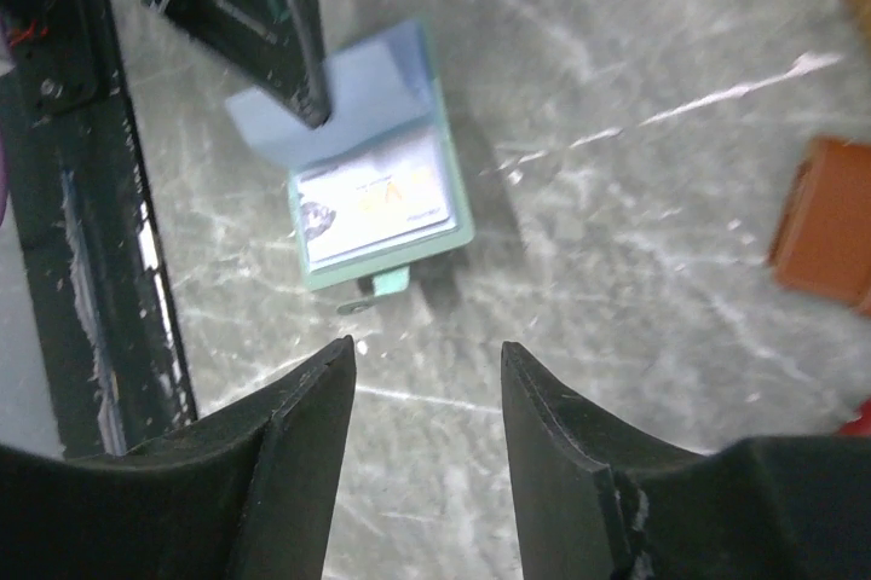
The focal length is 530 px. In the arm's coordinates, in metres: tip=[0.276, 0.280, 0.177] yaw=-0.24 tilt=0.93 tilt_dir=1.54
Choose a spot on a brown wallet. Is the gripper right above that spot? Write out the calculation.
Brown wallet: at (860, 241)
Going straight down, the gripper lands at: (512, 326)
Gap right in the picture ≈ 0.171 m
Gap up in the picture ≈ 0.045 m
Picture right, in the arm's axes = (cos(yaw), sin(yaw)) = (cos(-0.24), sin(-0.24)) = (0.971, -0.238)
Picture up, in the arm's axes = (-sin(yaw), cos(yaw)) = (0.238, 0.971)
Move = gap right · picture right + gap up · picture up = 0.171 · (0.971, -0.238) + 0.045 · (0.238, 0.971) = (0.177, 0.003) m
Goal = tip + move = (0.276, 0.280) + (0.177, 0.003) = (0.453, 0.283) m
Length of the move = √(0.177² + 0.003²) = 0.177 m
Lined up (within 0.02 m)? 0.177 ≥ 0.02, so no
